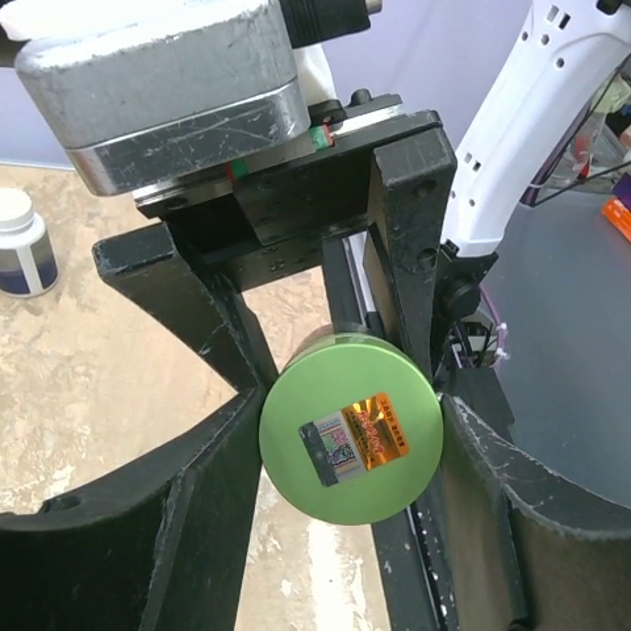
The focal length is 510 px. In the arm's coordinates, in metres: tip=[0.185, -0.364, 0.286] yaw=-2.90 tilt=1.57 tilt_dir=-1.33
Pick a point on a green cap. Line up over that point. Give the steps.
Green cap: at (351, 444)
Spot straight below the gripper: (350, 404)
Gap right in the picture ~ 0.001 m
Gap up in the picture ~ -0.014 m
Picture right, in the arm's axes = (cos(yaw), sin(yaw)) = (cos(-2.90), sin(-2.90)) = (-0.971, -0.239)
Picture up, in the arm's axes = (-sin(yaw), cos(yaw)) = (0.239, -0.971)
Move = gap right * picture right + gap up * picture up = 0.001 * (-0.971, -0.239) + (-0.014) * (0.239, -0.971) = (-0.004, 0.013) m
New position = tip + move = (0.185, -0.364) + (-0.004, 0.013) = (0.181, -0.351) m
Length of the move = sqrt((-0.004)**2 + 0.013**2) = 0.014 m
Lined up before the move (within 0.02 m)? 0.014 < 0.02, so yes
